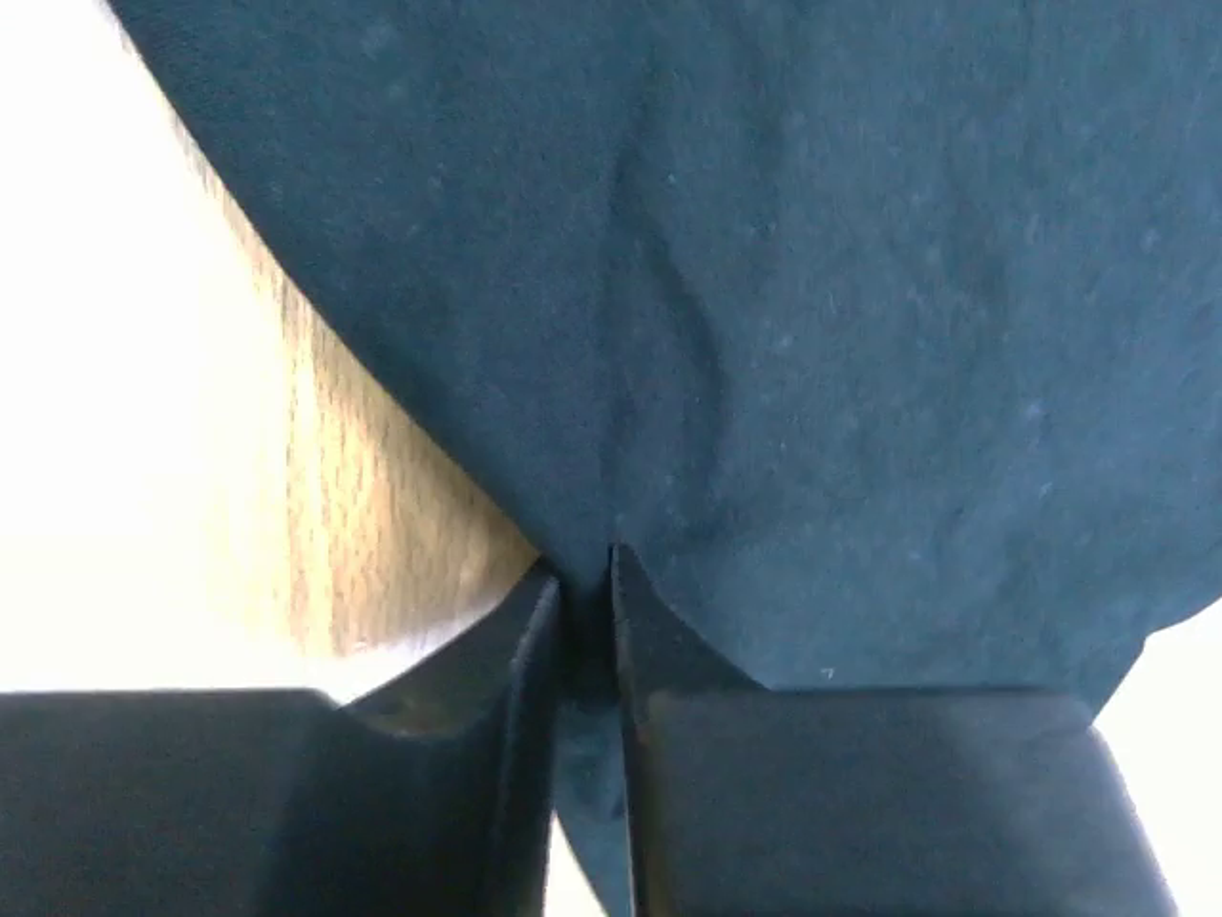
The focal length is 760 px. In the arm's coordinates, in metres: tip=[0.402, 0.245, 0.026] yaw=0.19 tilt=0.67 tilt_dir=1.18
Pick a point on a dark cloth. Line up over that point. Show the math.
Dark cloth: pixel (812, 300)
Where the gripper would land: (588, 561)
Error right in the image ≈ 0.044 m
Error up in the image ≈ 0.050 m
Image right, in the arm's axes = (cos(yaw), sin(yaw)) = (cos(0.19), sin(0.19)) = (0.982, 0.189)
Image up, in the arm's axes = (-sin(yaw), cos(yaw)) = (-0.189, 0.982)
Move = error right × image right + error up × image up = 0.044 × (0.982, 0.189) + 0.050 × (-0.189, 0.982) = (0.034, 0.057) m
New position = tip + move = (0.402, 0.245) + (0.034, 0.057) = (0.436, 0.302) m
Length of the move = √(0.034² + 0.057²) = 0.066 m
Lined up already (within 0.02 m)? 0.066 ≥ 0.02, so no
